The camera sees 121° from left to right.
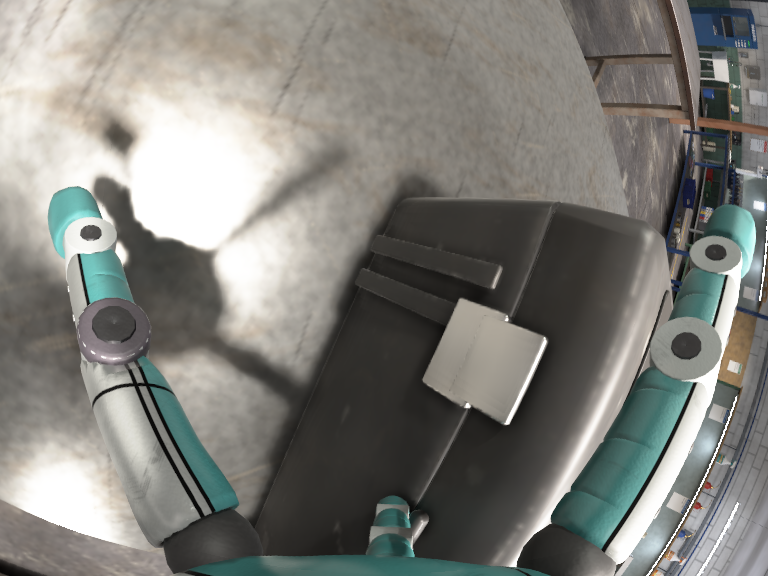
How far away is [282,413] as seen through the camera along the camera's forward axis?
0.243 m

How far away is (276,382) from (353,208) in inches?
5.04

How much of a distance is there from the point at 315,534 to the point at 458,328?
0.162 meters

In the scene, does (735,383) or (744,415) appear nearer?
(744,415)

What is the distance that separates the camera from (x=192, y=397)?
200 mm

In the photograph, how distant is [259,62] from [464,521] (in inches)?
10.14

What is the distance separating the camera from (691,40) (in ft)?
3.295

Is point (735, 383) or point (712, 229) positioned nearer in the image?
point (712, 229)

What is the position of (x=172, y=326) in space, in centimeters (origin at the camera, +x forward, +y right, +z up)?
(18.4, -12.1, -2.2)

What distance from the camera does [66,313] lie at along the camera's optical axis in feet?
0.470

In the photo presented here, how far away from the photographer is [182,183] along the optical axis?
6.64 inches

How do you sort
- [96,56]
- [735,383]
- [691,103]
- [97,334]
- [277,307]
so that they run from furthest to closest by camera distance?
[735,383] > [691,103] > [277,307] > [96,56] > [97,334]

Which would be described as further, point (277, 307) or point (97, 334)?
point (277, 307)

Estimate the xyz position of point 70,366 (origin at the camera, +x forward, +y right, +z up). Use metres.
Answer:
(0.149, -0.177, -0.044)

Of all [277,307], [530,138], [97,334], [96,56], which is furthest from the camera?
[530,138]

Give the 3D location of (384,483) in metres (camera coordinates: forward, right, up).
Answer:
(0.172, 0.000, -0.102)

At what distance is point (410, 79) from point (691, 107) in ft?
5.488

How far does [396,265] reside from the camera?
23.0 cm

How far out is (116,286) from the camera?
6.0 centimetres

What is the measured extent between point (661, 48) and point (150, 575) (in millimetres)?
6501

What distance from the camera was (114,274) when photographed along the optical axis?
0.062 meters

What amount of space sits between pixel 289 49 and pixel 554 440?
24.3 cm

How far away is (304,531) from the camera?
0.202 meters
